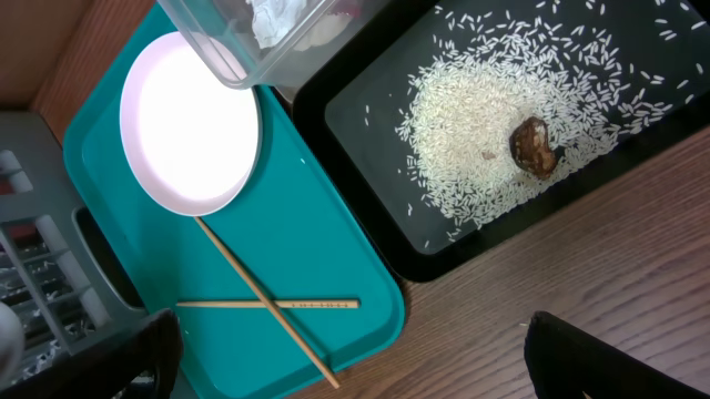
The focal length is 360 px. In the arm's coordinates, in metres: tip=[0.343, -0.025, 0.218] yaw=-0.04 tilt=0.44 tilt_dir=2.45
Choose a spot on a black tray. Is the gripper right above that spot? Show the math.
Black tray: pixel (419, 266)
Spot straight below the gripper: (446, 199)
Error right in the picture ≈ -0.020 m
Error up in the picture ≈ -0.060 m
Picture right, in the arm's axes = (cos(yaw), sin(yaw)) = (cos(-0.04), sin(-0.04)) = (0.999, -0.040)
Picture up, in the arm's axes = (-sin(yaw), cos(yaw)) = (0.040, 0.999)
Move = error right × picture right + error up × picture up = -0.020 × (0.999, -0.040) + (-0.060) × (0.040, 0.999) = (-0.022, -0.059) m
New position = tip + move = (0.343, -0.025) + (-0.022, -0.059) = (0.321, -0.084) m
Distance to move = √((-0.022)² + (-0.059)²) = 0.063 m
Lined up (within 0.02 m)? 0.063 ≥ 0.02, so no
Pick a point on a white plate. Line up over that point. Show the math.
White plate: pixel (191, 129)
Spot straight below the gripper: (446, 199)
Error right in the picture ≈ -0.271 m
Error up in the picture ≈ 0.058 m
Picture right, in the arm's axes = (cos(yaw), sin(yaw)) = (cos(-0.04), sin(-0.04)) = (0.999, -0.040)
Picture up, in the arm's axes = (-sin(yaw), cos(yaw)) = (0.040, 0.999)
Move = error right × picture right + error up × picture up = -0.271 × (0.999, -0.040) + 0.058 × (0.040, 0.999) = (-0.268, 0.069) m
New position = tip + move = (0.343, -0.025) + (-0.268, 0.069) = (0.075, 0.044) m
Distance to move = √((-0.268)² + 0.069²) = 0.277 m
Lined up to begin with (within 0.02 m)? 0.277 ≥ 0.02, so no
